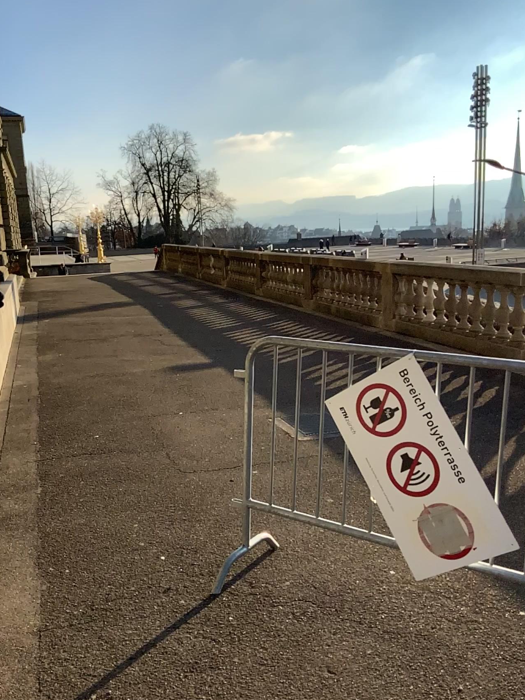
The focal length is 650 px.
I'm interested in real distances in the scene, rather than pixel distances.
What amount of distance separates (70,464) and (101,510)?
0.83 m

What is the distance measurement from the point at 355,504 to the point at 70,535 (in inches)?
63.8

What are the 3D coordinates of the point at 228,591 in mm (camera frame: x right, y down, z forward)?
(-150, 1079, 2896)

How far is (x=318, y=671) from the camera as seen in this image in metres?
2.38

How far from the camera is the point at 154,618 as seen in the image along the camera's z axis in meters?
2.69

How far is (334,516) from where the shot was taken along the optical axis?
145 inches

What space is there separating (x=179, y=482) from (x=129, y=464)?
19.6 inches

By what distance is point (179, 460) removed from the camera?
453 centimetres

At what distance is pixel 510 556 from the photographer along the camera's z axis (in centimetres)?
257

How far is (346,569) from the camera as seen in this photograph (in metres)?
3.11

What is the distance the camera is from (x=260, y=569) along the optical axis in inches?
122

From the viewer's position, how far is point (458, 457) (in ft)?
8.13

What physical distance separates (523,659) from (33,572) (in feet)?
7.05

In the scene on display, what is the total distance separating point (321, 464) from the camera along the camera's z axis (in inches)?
171

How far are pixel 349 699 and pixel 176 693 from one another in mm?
602

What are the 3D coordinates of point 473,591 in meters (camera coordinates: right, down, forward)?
(0.93, 1.07, 2.88)

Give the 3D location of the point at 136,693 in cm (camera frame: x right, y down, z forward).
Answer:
(-44, 120, 226)
